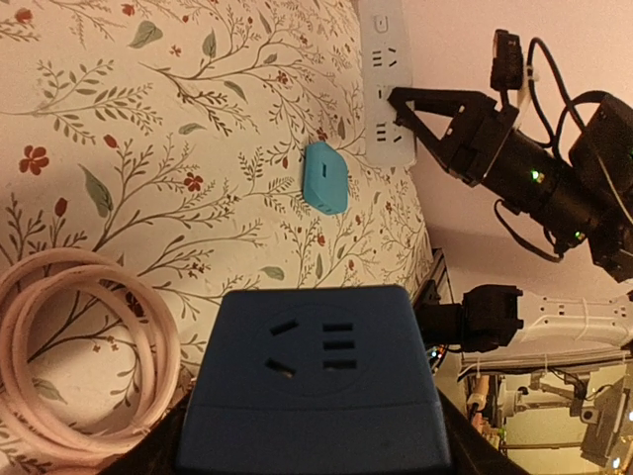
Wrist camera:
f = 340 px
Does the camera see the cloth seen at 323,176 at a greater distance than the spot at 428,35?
Nope

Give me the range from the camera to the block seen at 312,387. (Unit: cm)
Its depth is about 7.2 cm.

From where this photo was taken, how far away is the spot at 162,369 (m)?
The camera is 0.158 m from the spot at 162,369.

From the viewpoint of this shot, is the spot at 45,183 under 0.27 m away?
Yep

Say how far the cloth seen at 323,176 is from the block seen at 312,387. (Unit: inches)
Best guess: 10.1 in.

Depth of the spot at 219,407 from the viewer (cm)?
About 6.7 cm from the camera.

